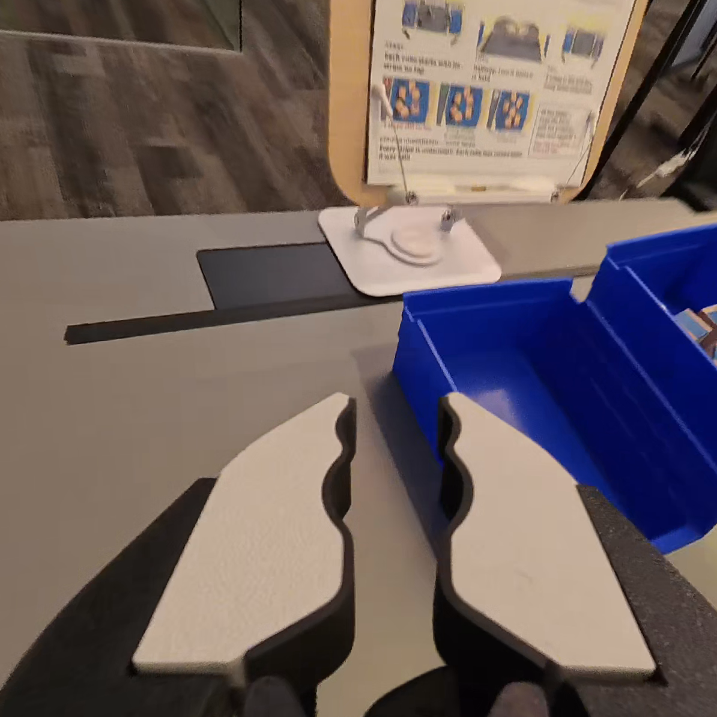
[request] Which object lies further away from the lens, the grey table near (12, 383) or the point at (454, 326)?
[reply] The point at (454, 326).
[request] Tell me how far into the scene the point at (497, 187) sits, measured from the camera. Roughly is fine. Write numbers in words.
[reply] Five hundred forty-four millimetres.
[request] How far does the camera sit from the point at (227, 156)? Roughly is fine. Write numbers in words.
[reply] Two thousand ninety millimetres.
